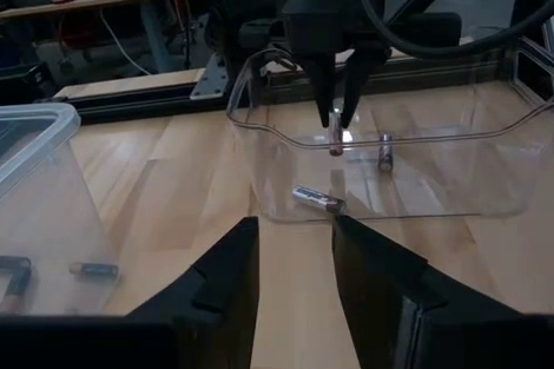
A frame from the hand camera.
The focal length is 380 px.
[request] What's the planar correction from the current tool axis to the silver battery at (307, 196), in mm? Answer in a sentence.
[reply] To line the gripper up with the silver battery at (307, 196) in its own frame, it should move 33 mm right and 79 mm down.
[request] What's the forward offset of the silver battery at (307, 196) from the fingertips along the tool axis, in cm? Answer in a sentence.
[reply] The axial distance from the jaws to the silver battery at (307, 196) is 20.3 cm.
